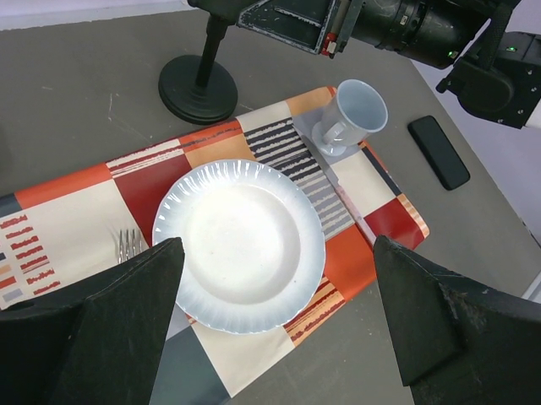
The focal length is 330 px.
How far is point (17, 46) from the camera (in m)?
0.404
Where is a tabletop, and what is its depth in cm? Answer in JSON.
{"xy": [76, 84], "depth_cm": 41.5}
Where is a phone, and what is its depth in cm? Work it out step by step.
Pixel: (438, 152)
Edge pixels: (418, 119), (460, 186)
Size in pixels = sqrt((460 - 418)**2 + (186 - 119)**2) = 79 px
Real size ~ 15.0 cm
Distance from the camera = focal length * real size / size in pixels = 330 * 15.0 / 79 = 62.7 cm
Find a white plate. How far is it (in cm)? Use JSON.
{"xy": [241, 245], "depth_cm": 40.9}
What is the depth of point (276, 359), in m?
0.387
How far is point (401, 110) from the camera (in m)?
0.646
